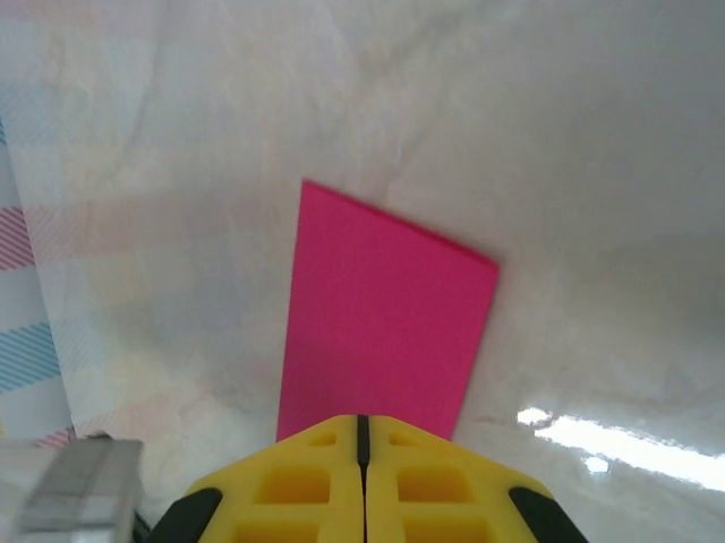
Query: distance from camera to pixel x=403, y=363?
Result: 16.7 cm
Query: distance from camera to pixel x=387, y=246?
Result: 16.1 cm
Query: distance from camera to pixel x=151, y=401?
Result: 38.2 cm
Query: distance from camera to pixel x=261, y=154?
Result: 20.3 cm
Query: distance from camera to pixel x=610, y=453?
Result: 12.1 cm
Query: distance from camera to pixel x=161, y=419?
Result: 37.3 cm
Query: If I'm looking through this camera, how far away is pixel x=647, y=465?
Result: 11.4 cm
